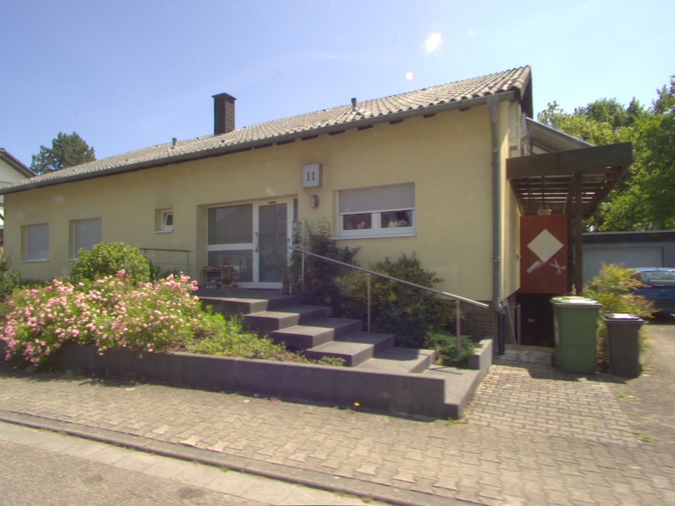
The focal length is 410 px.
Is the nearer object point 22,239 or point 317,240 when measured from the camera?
point 317,240

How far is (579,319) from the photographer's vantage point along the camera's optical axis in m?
6.16

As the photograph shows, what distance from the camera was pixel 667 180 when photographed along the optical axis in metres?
26.9

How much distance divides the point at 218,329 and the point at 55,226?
10350 millimetres

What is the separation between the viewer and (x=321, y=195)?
8.63 m

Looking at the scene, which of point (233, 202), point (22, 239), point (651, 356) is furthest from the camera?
point (22, 239)

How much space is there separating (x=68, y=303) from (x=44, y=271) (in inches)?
340

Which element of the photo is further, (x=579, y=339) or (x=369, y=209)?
(x=369, y=209)

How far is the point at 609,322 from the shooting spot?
6.02m

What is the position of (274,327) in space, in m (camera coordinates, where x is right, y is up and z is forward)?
(-0.89, -0.99, 5.72)

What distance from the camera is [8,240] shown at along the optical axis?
46.3 ft

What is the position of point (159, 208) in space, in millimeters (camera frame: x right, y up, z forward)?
(-4741, 1148, 10790)

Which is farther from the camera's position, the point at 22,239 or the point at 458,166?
the point at 22,239

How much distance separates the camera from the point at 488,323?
23.9 ft

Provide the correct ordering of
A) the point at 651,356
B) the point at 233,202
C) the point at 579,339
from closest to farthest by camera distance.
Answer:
the point at 579,339 < the point at 651,356 < the point at 233,202

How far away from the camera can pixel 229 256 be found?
33.4 ft

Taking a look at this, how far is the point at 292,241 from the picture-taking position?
827 cm

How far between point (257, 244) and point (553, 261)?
28.7ft

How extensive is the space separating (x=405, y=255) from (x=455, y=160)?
1.83m

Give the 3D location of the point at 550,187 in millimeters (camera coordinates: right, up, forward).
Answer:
(4933, 1467, 9940)

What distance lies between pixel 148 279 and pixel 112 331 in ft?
6.34

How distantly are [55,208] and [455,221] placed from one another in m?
12.5

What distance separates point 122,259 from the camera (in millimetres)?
7692
